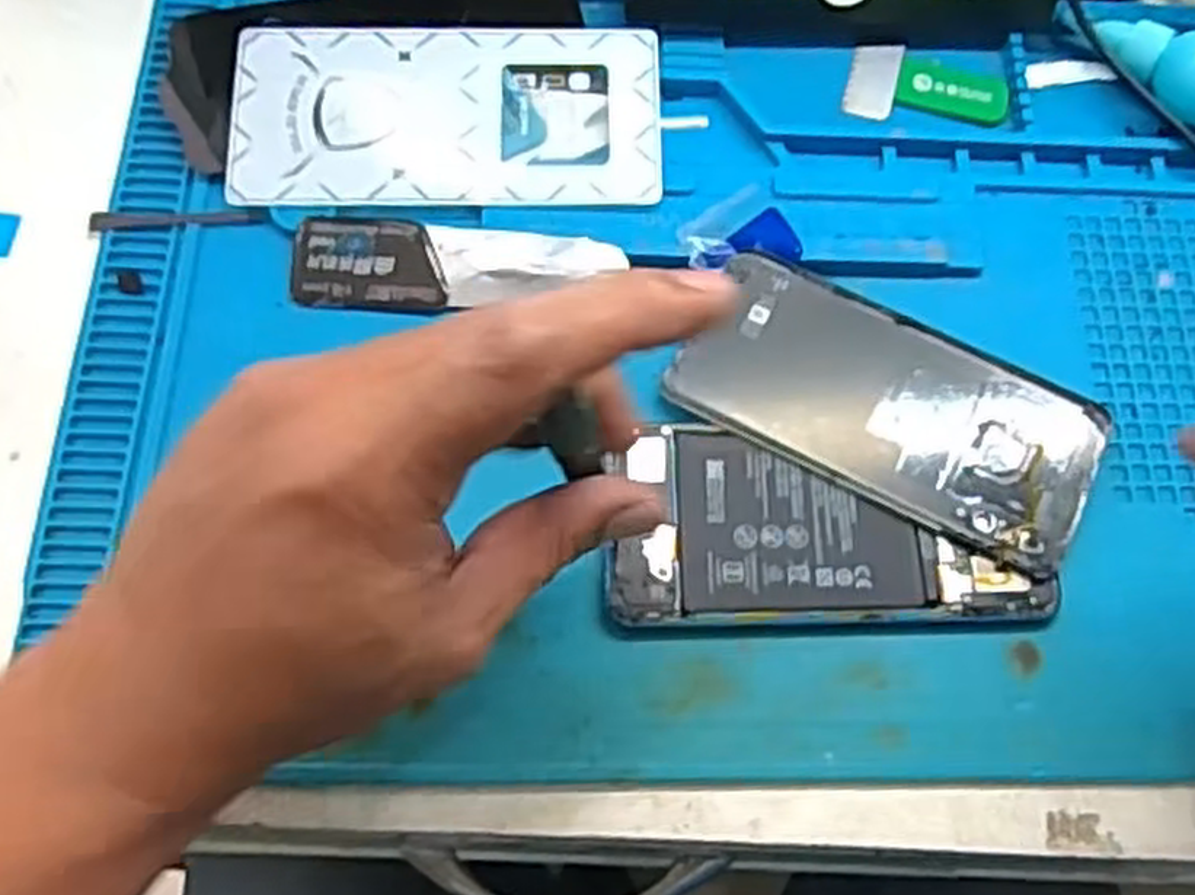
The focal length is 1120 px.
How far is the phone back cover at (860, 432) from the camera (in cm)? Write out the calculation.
Endpoints: (681, 344), (1075, 532)
Physical span ~ 15.3 cm
Span in the image = sqrt((1075 - 681)**2 + (532 - 344)**2) = 437 px
Distance from the camera = focal length * physical span / span in the image = 1120 * 15.3 / 437 = 39.2 cm
